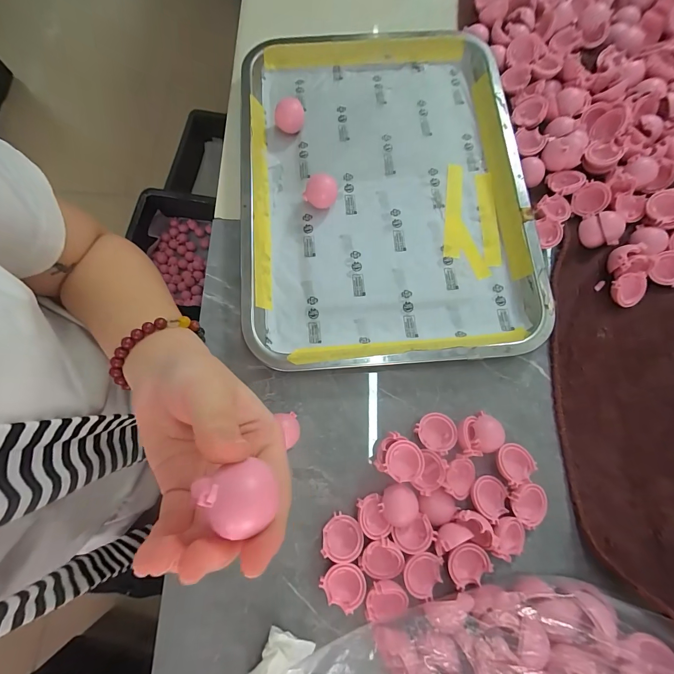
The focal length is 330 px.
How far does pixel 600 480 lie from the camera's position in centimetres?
25.9

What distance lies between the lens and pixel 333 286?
0.984ft

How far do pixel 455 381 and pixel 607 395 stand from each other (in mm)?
128

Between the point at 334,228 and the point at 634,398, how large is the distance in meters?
0.297

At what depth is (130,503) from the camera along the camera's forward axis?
338 mm

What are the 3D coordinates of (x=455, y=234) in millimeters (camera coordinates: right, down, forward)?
(113, -98, 313)

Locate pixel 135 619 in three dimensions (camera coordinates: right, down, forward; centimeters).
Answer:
(-53.8, 75.5, 87.8)

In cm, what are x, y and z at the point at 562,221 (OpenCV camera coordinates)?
(21.1, -10.8, 30.7)

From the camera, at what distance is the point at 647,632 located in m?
0.206

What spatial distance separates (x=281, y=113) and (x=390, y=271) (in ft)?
0.638

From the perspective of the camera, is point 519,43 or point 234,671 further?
point 519,43

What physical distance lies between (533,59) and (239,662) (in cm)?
60.0

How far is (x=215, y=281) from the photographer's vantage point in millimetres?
304

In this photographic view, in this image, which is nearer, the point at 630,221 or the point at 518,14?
the point at 630,221

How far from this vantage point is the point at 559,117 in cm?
32.4

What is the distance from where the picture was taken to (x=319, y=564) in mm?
247

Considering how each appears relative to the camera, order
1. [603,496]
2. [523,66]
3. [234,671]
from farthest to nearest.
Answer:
[523,66] → [603,496] → [234,671]

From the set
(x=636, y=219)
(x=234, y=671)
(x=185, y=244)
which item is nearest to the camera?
(x=234, y=671)

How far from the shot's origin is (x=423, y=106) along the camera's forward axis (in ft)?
1.144

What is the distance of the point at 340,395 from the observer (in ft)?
0.909

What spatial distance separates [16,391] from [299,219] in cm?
24.1

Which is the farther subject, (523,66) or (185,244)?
(185,244)

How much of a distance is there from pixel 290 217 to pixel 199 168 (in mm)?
1133
